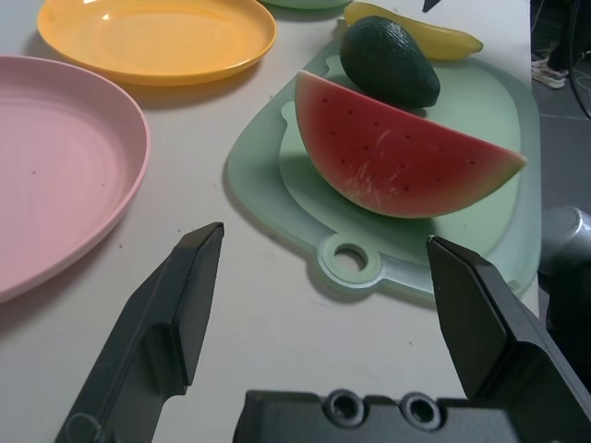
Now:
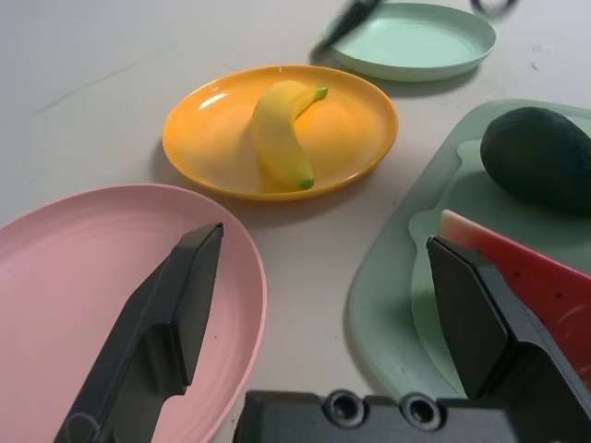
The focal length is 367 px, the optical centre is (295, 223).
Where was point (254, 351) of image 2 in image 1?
[139, 174]
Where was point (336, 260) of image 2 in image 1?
[218, 133]
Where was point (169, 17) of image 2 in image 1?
out of view
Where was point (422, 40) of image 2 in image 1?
out of view
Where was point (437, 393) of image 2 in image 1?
[295, 216]
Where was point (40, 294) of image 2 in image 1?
out of view
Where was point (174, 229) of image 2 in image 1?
[56, 99]
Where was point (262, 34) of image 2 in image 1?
out of view
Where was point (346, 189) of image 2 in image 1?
[229, 82]
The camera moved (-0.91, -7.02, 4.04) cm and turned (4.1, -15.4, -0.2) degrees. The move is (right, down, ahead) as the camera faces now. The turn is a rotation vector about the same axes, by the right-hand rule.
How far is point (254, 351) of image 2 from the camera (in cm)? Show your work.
Match in image 1: (139, 174)
Lens distortion: small
With the camera's turn undone = (139, 174) rotated by (-4.1, 15.4, 0.2) degrees = (247, 203)
Shift in y = 203 − 351 = -148 px
Pixels from centre = 203 − 223 = -20 px
Depth = (focal length × move down − pixels from centre × move ahead) / shift = (367 × (-7.02) − (-20) × 4.04) / (-148) = (-2576.34 − (-80.8)) / (-148) = -2495.54 / (-148) = 16.9 cm
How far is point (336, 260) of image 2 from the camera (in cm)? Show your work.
Match in image 1: (218, 133)
Lens distortion: small
With the camera's turn undone = (218, 133) rotated by (-4.1, 15.4, 0.2) degrees = (318, 162)
Shift in y = 162 − 260 = -98 px
Pixels from centre = 162 − 223 = -61 px
Depth = (focal length × move down − pixels from centre × move ahead) / shift = (367 × (-7.02) − (-61) × 4.04) / (-98) = (-2576.34 − (-246.44)) / (-98) = -2329.9 / (-98) = 23.8 cm
